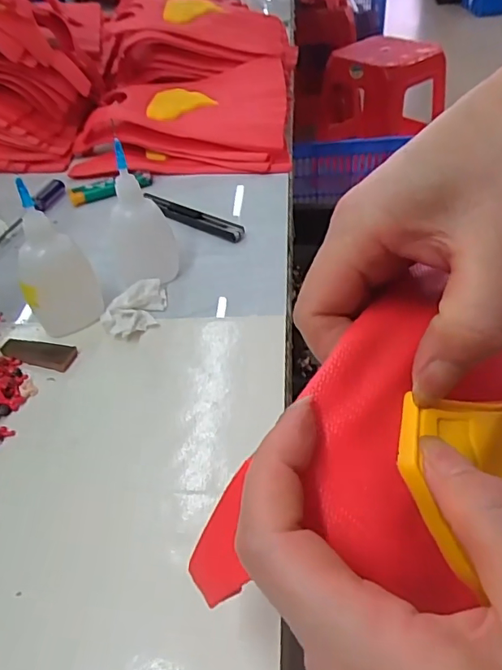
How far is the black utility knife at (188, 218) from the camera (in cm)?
43.4
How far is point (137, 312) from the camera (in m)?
0.342
